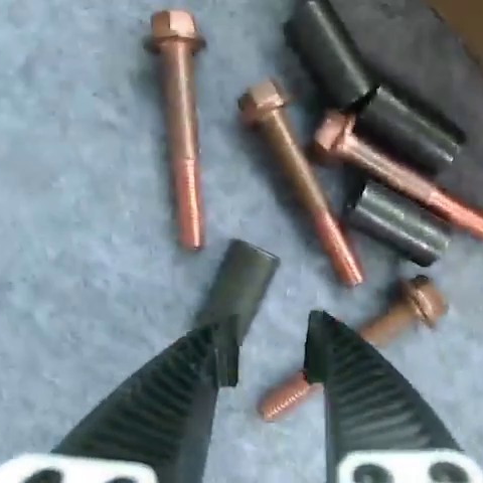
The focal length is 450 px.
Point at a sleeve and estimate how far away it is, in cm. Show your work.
Pixel: (400, 222)
Edge pixels: (348, 194), (445, 249)
Size in pixels = √((445 − 348)² + (249 − 194)²) = 112 px
Physical size ≈ 3.8 cm
Distance from the camera = focal length × physical size ÷ size in pixels = 450 × 3.8 ÷ 112 = 15.3 cm
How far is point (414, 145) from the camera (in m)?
0.15
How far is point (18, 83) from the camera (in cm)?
15.1
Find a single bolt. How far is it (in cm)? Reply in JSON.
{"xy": [177, 125], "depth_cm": 14.9}
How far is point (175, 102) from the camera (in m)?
0.15
